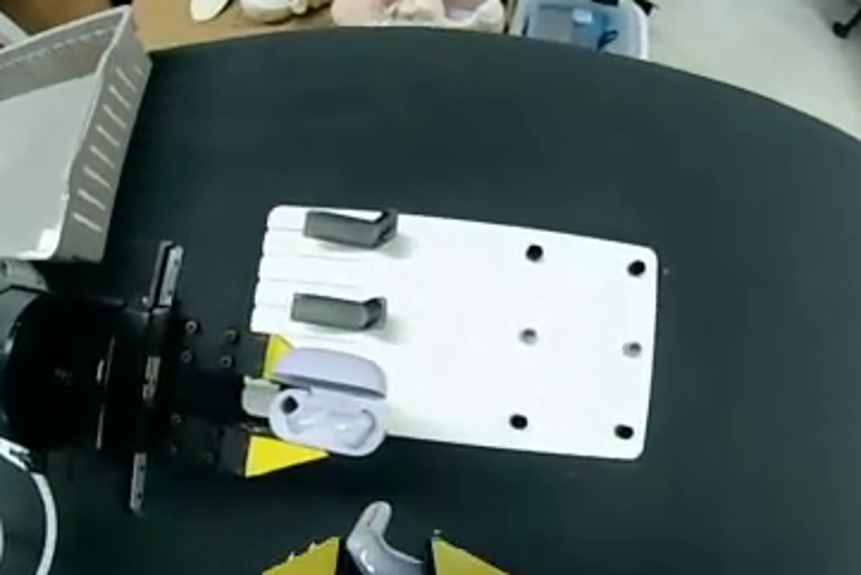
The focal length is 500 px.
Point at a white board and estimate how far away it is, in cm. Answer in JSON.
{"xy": [511, 344], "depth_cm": 34.7}
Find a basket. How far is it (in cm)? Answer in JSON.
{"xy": [20, 137], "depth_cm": 42.4}
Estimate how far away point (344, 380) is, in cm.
20.1
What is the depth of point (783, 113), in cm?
34.2
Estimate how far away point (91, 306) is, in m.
0.205
